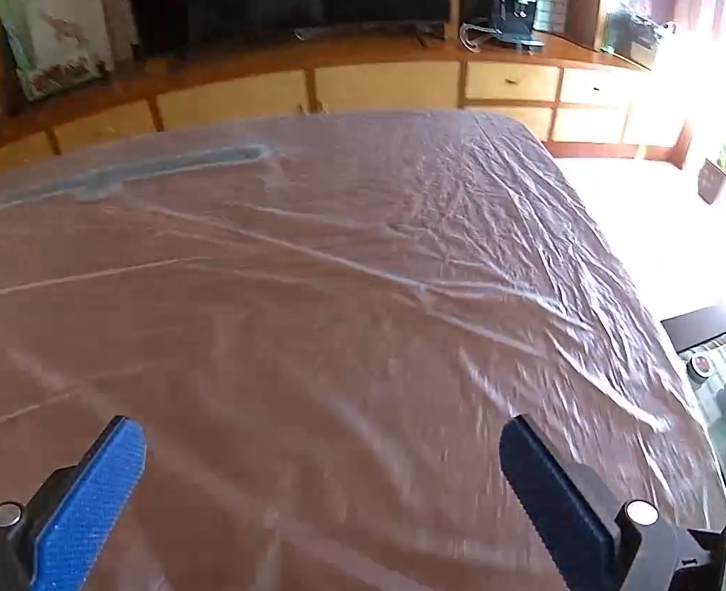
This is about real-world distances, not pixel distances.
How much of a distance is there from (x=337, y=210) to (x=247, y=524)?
18.0 cm

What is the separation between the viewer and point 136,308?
20.4 cm

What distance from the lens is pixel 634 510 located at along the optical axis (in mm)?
67

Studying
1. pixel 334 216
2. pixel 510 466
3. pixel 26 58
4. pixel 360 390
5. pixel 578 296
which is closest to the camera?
pixel 510 466

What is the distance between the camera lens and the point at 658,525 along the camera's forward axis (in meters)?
0.061

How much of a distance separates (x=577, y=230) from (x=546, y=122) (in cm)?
176.0

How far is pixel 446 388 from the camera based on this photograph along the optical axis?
17.4cm

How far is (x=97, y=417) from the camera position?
0.524 feet

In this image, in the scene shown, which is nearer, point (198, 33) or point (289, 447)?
point (289, 447)

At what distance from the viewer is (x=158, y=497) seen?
0.453 feet

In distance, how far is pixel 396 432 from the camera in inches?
6.33

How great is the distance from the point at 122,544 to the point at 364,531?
90mm

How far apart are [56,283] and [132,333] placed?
3.17 inches

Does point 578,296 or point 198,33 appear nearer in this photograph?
point 578,296

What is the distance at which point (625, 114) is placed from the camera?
170.2 cm

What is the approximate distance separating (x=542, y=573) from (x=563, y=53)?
203.3 cm

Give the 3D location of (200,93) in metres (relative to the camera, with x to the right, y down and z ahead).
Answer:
(-0.566, -0.725, 1.359)

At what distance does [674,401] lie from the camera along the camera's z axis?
0.165 m

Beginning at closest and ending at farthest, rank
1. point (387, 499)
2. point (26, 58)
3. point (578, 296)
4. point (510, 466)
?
point (510, 466) → point (387, 499) → point (578, 296) → point (26, 58)

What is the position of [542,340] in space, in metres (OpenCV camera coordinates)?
(0.084, 0.020, 0.191)

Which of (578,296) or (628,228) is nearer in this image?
(578,296)

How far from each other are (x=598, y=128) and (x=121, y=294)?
7.019 feet

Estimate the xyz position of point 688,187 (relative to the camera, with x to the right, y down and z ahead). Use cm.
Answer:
(171.2, -56.7, 175.9)
